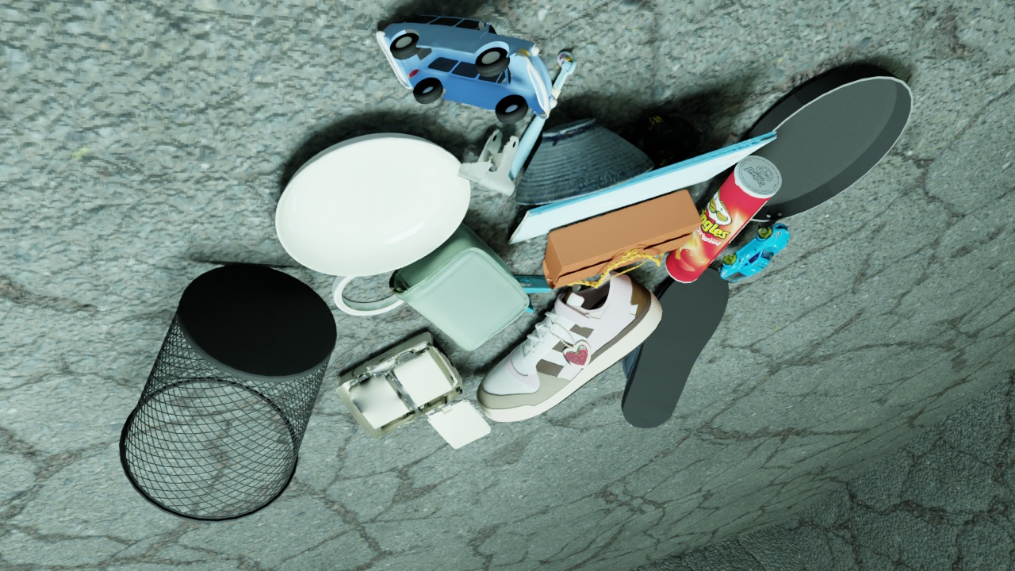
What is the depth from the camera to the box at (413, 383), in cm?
96.3
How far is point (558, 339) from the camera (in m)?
0.930
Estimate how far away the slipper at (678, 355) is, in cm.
108.7
